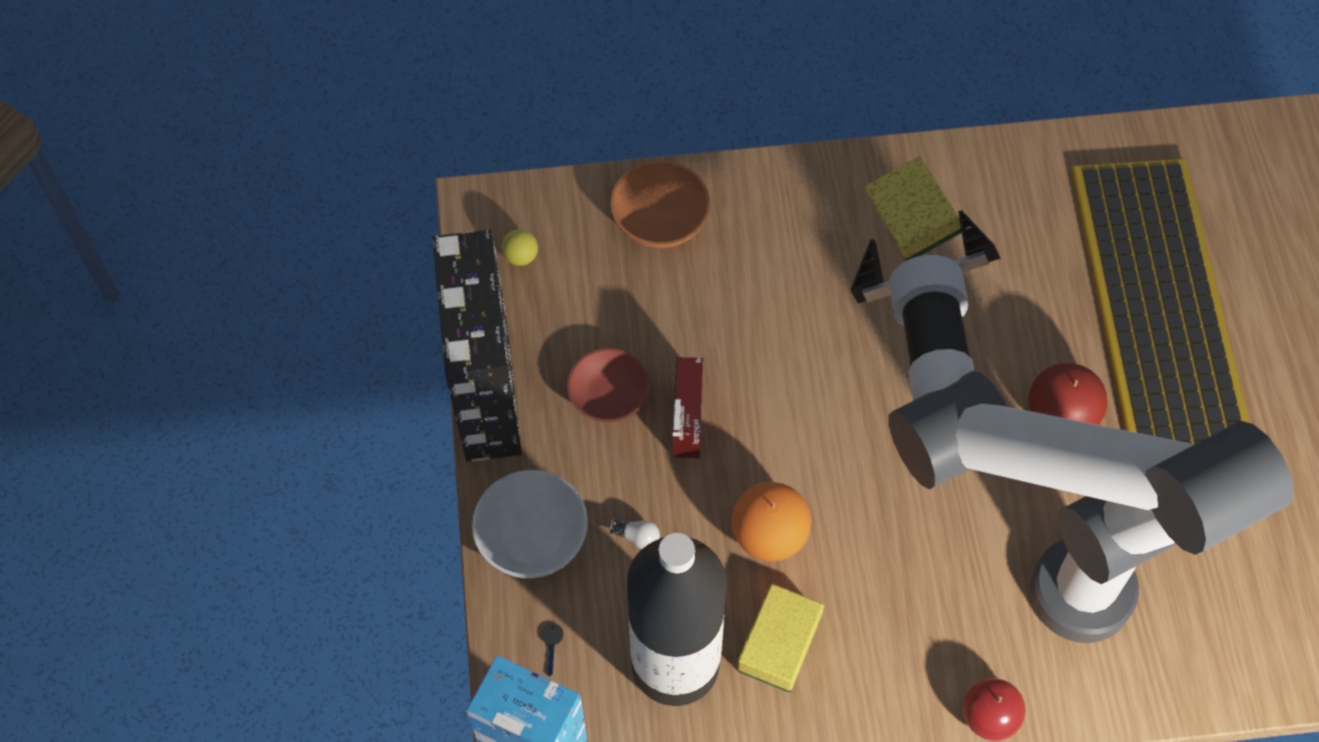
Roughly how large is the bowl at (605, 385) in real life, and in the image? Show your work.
Real size ≈ 8.7 cm
Endpoints: (567, 385), (649, 385)
Size in the image = 649 − 567 = 82 px
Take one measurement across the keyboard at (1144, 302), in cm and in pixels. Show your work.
Real size ≈ 13.2 cm
Endpoints: (1099, 312), (1216, 287)
Size in the image = √((1216 − 1099)² + (312 − 287)²) = 120 px
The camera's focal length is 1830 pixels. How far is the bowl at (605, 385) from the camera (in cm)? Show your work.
Depth = focal length × real size / size in the image = 1830 × 8.7 / 82 = 194.2 cm
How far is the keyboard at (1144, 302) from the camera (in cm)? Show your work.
Depth = focal length × real size / size in the image = 1830 × 13.2 / 120 = 201.3 cm
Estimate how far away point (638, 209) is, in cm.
206.1
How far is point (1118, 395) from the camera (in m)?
1.949
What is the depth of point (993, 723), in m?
1.747
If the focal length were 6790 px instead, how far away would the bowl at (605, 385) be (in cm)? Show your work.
Depth = focal length × real size / size in the image = 6790 × 8.7 / 82 = 720.4 cm
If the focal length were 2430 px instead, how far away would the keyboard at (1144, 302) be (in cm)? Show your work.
Depth = focal length × real size / size in the image = 2430 × 13.2 / 120 = 267.3 cm
